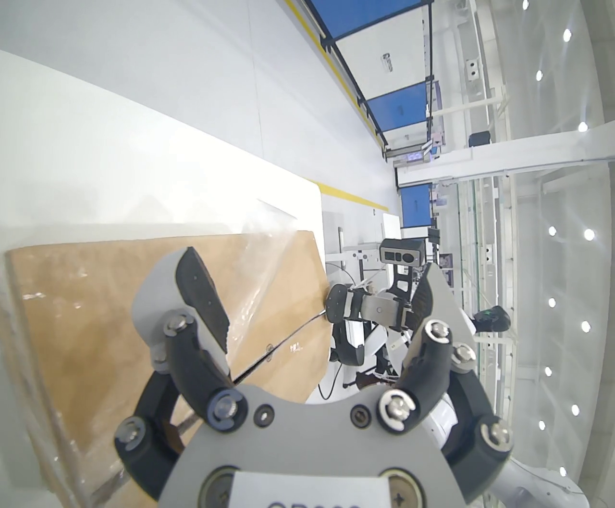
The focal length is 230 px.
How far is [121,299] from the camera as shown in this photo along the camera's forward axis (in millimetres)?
134

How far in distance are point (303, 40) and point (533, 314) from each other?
680.6 cm

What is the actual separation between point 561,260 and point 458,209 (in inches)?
91.57

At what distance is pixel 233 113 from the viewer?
1282 millimetres

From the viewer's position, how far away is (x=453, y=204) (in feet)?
18.59

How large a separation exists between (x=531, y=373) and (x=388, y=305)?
7.22m

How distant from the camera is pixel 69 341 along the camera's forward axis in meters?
0.11

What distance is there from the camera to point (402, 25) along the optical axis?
2194 millimetres

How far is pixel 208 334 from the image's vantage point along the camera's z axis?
0.08 meters

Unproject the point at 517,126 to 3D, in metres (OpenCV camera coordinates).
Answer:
(4.098, -2.558, 4.272)

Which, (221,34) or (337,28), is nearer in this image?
(221,34)

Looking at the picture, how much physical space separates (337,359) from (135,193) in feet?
6.85

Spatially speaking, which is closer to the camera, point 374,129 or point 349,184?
point 349,184

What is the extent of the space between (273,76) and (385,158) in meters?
4.23

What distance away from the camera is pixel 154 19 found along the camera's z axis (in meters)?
0.88

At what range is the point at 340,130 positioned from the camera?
2871 mm

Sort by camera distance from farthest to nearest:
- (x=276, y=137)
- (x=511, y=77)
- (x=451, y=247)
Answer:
(x=451, y=247) → (x=511, y=77) → (x=276, y=137)

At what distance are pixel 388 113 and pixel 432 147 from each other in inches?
73.69

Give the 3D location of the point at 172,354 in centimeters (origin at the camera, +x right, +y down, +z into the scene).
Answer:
(-4.3, 3.1, 6.9)

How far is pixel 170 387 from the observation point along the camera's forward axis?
75 millimetres

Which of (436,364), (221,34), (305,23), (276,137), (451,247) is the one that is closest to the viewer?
(436,364)

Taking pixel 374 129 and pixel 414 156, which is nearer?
pixel 374 129

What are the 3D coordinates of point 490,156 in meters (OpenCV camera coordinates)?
(3.508, -1.937, 4.363)
